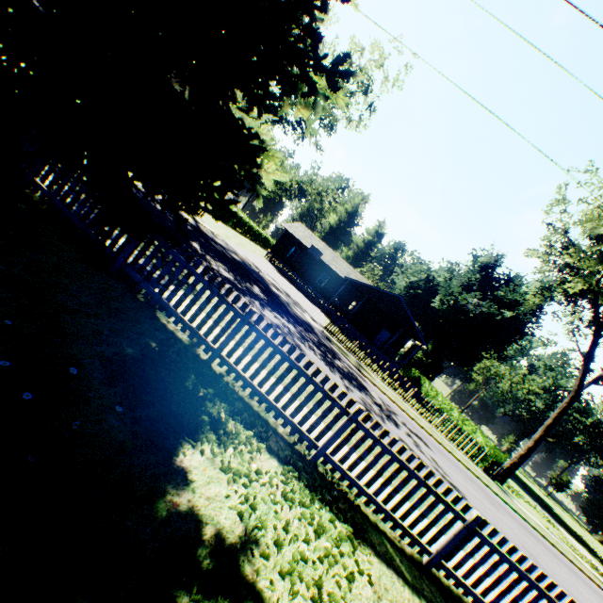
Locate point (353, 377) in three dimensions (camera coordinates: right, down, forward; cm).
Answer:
(254, 368, 1463)

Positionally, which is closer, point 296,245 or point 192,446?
point 192,446

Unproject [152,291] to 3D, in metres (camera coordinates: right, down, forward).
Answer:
(-2.76, -0.18, 5.57)

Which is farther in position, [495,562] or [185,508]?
[495,562]

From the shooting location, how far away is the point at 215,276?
5453 mm

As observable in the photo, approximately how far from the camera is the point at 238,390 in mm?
5301

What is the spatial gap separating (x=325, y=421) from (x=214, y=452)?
12.3ft

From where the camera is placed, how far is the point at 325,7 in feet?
18.3

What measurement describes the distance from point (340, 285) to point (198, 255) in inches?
1046

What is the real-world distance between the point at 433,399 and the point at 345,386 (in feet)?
77.9

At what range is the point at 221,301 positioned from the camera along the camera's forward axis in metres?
5.40

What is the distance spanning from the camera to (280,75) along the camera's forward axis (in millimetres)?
4438

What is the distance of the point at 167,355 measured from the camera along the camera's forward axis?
463 cm

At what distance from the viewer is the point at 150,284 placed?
20.3ft

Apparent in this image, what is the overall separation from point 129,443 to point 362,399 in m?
10.3

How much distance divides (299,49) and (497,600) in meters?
9.17

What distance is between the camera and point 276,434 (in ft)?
16.8

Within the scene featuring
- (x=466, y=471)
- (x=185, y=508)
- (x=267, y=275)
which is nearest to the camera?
(x=185, y=508)

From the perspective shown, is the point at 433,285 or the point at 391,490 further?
the point at 433,285

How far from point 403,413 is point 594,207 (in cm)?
2143

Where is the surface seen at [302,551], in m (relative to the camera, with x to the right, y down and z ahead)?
(0.02, 2.78, 3.35)

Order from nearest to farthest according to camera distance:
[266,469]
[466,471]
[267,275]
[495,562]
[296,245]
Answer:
[266,469]
[495,562]
[466,471]
[267,275]
[296,245]

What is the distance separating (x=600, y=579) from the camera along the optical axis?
17875 mm
